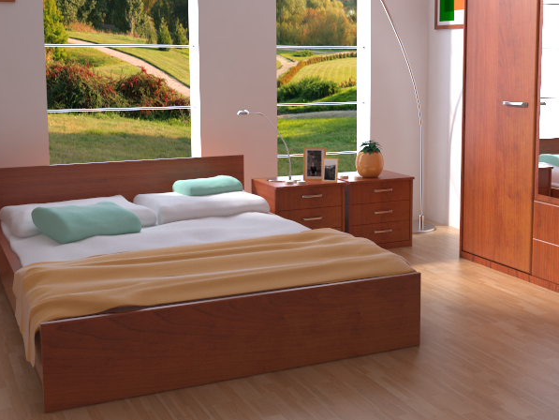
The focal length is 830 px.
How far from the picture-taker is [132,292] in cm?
293

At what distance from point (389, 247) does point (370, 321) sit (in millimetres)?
1816

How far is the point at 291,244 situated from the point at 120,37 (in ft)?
12.9

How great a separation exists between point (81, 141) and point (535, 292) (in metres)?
4.21

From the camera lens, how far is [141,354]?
286cm

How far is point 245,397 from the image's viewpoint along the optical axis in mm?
2857

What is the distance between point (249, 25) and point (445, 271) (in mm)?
1957

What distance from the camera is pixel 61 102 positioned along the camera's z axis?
681 cm

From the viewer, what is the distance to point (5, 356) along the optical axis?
10.8ft

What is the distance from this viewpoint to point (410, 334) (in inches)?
129

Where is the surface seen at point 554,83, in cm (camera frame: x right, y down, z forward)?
(132, -60, 388)

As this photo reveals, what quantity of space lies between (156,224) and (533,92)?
2012 millimetres

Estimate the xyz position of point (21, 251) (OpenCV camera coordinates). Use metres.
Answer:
(-1.12, 0.18, 3.72)

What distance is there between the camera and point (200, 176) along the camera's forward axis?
194 inches

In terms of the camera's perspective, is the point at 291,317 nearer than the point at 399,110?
Yes

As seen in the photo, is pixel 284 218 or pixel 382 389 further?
pixel 284 218

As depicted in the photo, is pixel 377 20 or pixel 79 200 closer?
pixel 79 200

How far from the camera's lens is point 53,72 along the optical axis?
675 cm

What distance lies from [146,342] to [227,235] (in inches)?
44.6

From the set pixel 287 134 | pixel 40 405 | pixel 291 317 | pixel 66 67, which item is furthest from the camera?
pixel 287 134

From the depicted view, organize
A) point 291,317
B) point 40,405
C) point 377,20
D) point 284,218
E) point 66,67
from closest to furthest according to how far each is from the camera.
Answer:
point 40,405, point 291,317, point 284,218, point 377,20, point 66,67

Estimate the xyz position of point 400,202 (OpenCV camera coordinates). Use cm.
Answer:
(73, -5, 496)

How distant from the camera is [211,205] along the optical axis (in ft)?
14.4
